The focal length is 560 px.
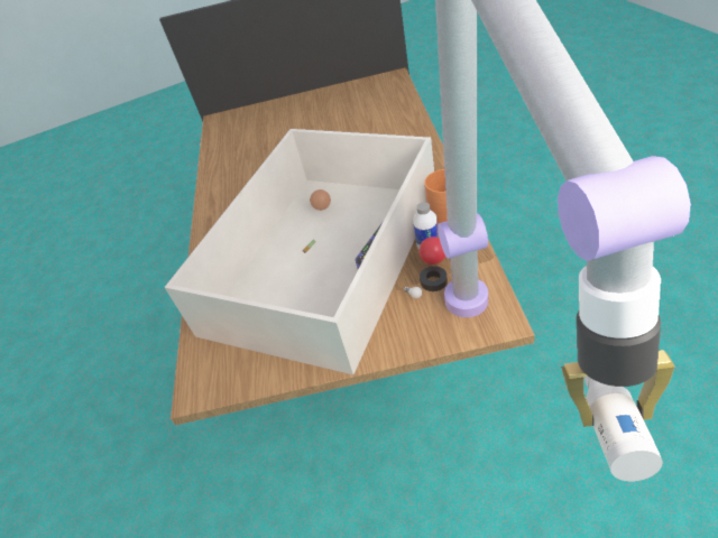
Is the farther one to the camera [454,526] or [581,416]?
[454,526]

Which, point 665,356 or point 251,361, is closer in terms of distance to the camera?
point 665,356

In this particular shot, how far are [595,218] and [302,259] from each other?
3.344 ft

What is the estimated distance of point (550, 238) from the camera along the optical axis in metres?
2.489

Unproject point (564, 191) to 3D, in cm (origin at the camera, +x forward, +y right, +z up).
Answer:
(47.8, 17.6, 6.7)

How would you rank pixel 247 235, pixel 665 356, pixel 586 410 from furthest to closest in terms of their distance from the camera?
pixel 247 235 → pixel 586 410 → pixel 665 356

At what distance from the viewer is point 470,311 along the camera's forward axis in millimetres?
1168

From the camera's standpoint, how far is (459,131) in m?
0.863

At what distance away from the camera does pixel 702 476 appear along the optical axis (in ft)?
5.530

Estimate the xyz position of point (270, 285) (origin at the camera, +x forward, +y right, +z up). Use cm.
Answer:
(135.8, -21.4, -4.0)

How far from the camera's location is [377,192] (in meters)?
1.540

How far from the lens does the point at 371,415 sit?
79.91 inches

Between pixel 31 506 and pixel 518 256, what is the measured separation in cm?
213.5

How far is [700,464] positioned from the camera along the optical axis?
1.711 metres

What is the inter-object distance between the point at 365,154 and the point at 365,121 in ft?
1.231

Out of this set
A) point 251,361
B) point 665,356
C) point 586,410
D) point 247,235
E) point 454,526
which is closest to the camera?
point 665,356

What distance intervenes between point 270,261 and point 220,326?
0.881 feet

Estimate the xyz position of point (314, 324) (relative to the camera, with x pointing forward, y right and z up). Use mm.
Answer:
(1051, -83, -104)

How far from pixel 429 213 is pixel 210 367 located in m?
0.598

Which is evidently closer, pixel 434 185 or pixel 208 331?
pixel 208 331

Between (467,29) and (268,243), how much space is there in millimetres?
859

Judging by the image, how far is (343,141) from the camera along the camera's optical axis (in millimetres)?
1483

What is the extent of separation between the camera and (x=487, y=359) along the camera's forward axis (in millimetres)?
2108
